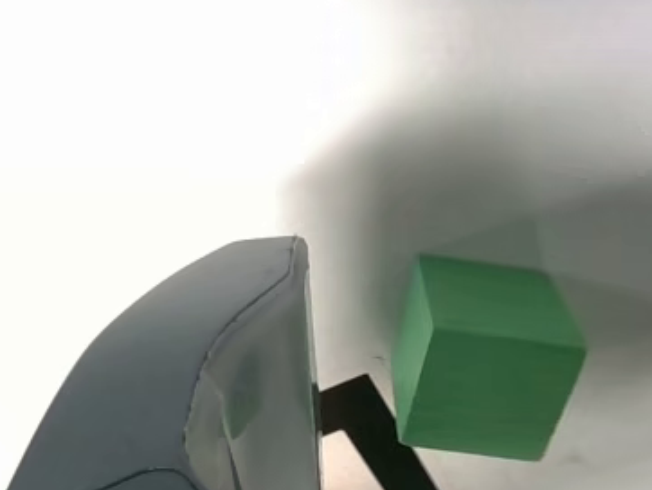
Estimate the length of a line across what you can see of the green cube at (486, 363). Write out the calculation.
Real size ≈ 5.3 cm
Edge pixels: (474, 453), (501, 266)
Size in the image = sqrt((501 - 474)^2 + (453 - 266)^2) = 189 px
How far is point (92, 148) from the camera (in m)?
0.191
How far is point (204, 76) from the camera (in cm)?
18.0
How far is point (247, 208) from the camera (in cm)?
19.9
